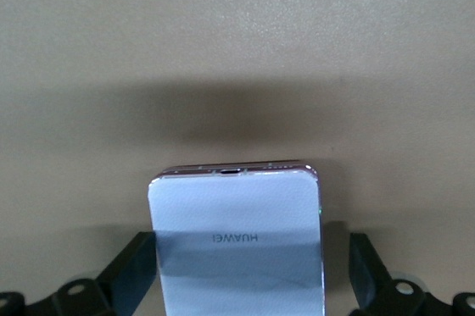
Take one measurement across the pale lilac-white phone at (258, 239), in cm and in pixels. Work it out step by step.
True size ≈ 7.1 cm
Edges: (157, 244), (320, 237)
Size in pixels = √((320 - 157)² + (244 - 237)²) = 163 px
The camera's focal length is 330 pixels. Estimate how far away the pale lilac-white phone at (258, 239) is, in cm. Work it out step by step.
Depth = focal length × true size / size in pixels = 330 × 7.1 / 163 = 14.4 cm
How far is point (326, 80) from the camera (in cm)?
14.7
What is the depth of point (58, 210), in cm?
15.7
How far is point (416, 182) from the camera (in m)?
0.156
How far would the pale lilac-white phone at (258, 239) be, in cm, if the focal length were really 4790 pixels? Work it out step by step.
Depth = focal length × true size / size in pixels = 4790 × 7.1 / 163 = 208.6 cm
